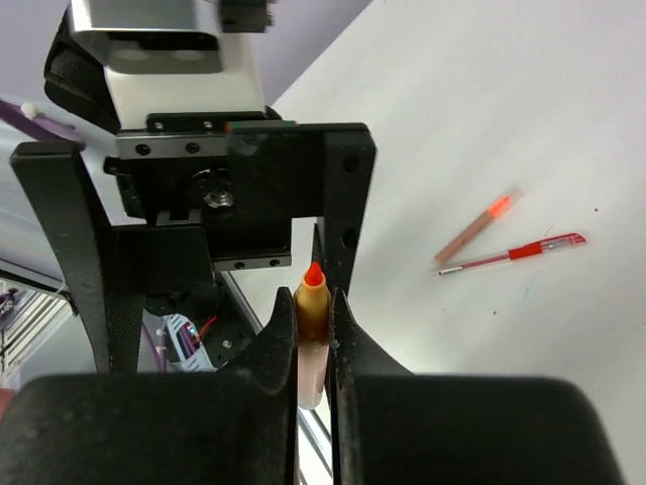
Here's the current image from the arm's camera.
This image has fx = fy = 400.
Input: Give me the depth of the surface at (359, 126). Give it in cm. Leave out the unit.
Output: 16.4
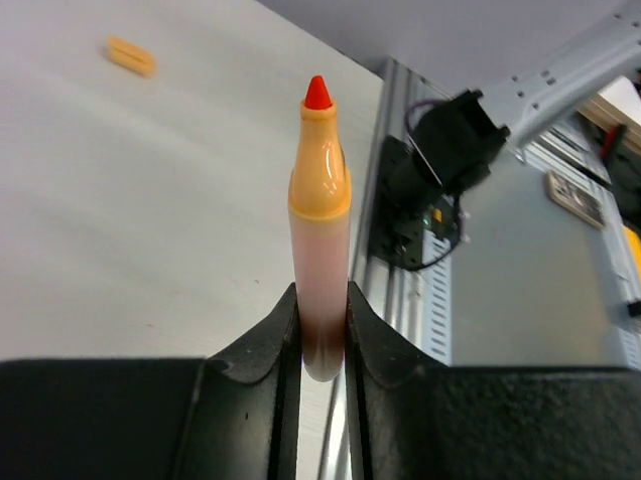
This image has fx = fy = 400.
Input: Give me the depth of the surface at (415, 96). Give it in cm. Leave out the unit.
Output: 65.3
